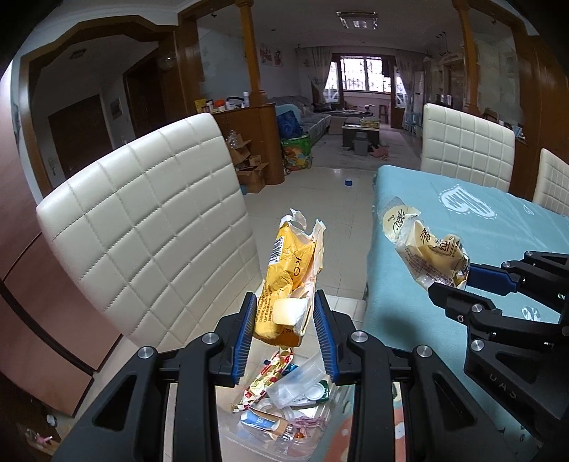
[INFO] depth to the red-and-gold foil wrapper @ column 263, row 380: 0.393 meters
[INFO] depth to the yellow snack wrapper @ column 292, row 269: 0.125 meters
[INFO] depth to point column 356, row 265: 1.282 meters
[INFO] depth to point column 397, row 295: 0.230 meters
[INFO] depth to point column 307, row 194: 2.034 meters
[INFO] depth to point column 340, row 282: 1.199 meters
